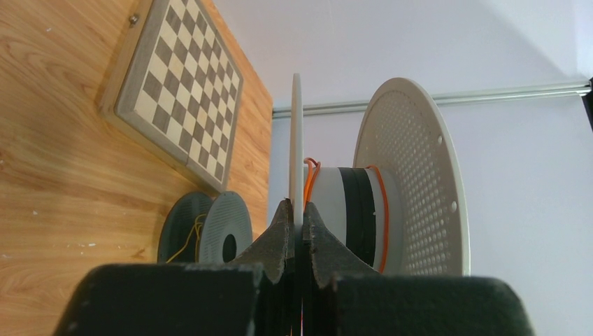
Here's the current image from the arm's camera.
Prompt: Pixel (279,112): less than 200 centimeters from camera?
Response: yes

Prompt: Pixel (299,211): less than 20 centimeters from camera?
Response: yes

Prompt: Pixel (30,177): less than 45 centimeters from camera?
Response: yes

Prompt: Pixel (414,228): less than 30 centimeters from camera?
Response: yes

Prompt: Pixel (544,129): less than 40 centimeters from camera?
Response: no

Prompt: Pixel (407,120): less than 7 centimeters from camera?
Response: no

